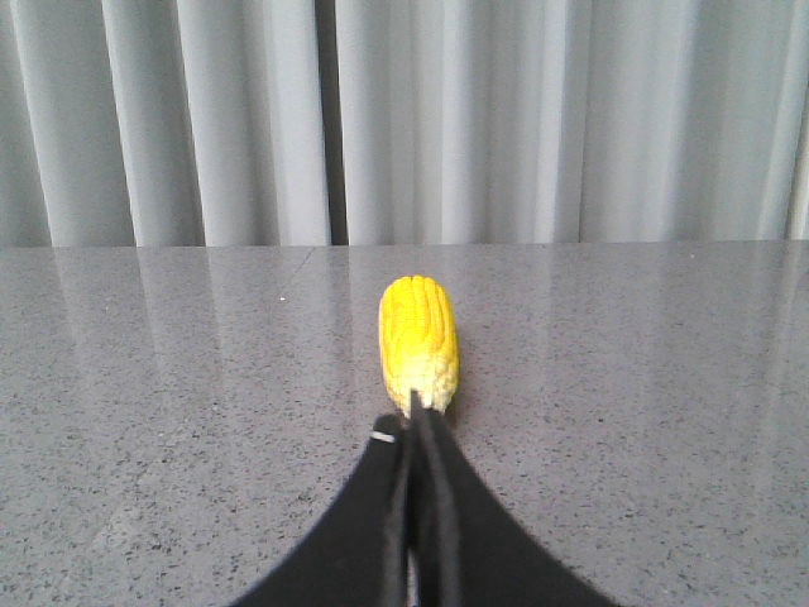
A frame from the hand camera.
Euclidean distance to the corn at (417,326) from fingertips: 25 centimeters
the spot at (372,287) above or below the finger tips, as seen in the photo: above
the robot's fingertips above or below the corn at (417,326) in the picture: below
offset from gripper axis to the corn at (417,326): right by 1 centimeter / down by 8 centimeters
